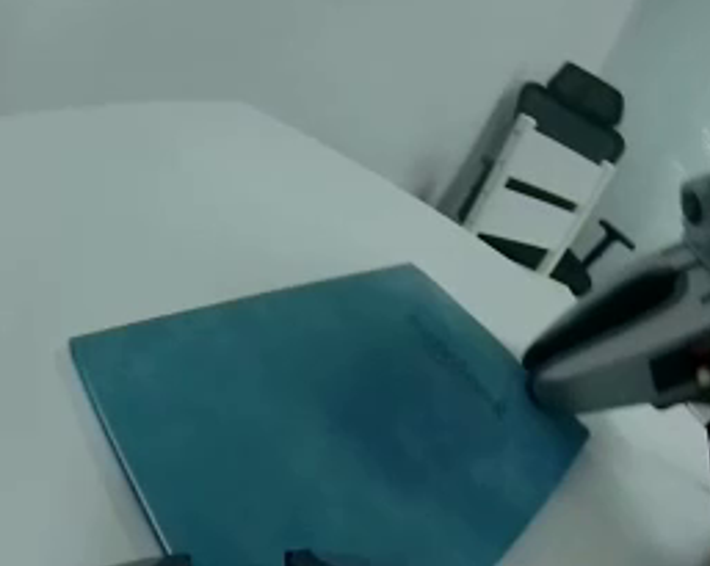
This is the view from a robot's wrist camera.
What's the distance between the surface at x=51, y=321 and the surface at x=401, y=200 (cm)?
32.8
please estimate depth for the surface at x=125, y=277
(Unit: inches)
7.0
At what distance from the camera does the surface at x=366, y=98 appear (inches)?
42.1
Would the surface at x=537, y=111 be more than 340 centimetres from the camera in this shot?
No.
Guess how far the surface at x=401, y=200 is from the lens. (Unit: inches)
16.0
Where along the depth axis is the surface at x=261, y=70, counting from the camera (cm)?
74.9
